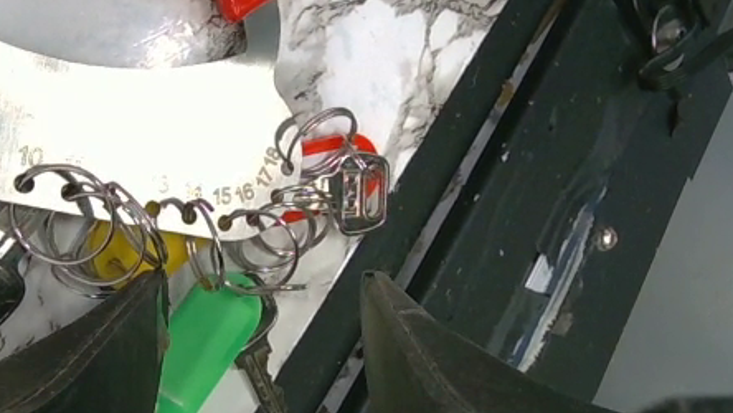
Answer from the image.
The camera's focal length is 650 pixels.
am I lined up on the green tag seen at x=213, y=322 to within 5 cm Yes.
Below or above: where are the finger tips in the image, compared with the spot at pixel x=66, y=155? Below.
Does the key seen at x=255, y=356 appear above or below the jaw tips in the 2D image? Below.
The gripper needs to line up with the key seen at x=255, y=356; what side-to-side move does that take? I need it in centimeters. 0.4 left
